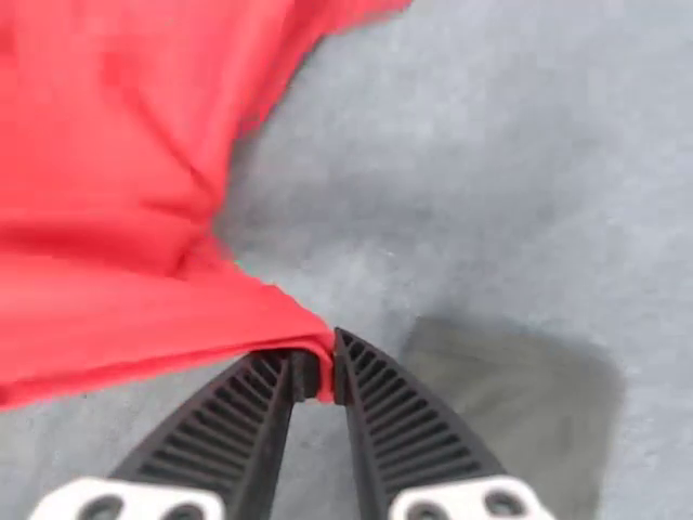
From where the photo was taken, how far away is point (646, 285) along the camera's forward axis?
350 mm

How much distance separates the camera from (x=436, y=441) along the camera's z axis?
3.52 inches

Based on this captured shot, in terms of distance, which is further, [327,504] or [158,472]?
[327,504]

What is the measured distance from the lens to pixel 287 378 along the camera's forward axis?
115 mm

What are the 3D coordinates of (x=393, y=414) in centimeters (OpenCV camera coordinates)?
(0.7, 3.1, 9.8)

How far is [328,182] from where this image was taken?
29.3cm

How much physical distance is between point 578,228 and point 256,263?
0.713 feet

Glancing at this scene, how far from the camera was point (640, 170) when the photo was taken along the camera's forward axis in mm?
342

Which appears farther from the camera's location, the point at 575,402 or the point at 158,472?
the point at 575,402

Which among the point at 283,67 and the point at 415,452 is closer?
the point at 415,452

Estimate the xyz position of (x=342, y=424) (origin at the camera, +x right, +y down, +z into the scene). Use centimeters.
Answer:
(-0.9, 10.1, 30.3)

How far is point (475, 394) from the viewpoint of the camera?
0.298m

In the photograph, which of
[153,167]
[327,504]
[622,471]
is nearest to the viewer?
[153,167]

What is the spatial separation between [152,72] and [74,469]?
8.59 inches

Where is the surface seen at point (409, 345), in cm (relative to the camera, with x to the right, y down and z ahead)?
(3.4, 5.3, 30.9)

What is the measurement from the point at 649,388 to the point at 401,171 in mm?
243

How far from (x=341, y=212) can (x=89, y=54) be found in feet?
0.502

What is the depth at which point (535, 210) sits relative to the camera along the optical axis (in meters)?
0.325

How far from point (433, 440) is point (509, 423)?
0.784 feet

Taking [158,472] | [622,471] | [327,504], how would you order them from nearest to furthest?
[158,472] → [327,504] → [622,471]

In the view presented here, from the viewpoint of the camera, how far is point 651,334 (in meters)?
0.354

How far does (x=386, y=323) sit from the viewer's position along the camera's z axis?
0.306 m

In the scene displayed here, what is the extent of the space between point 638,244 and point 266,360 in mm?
318
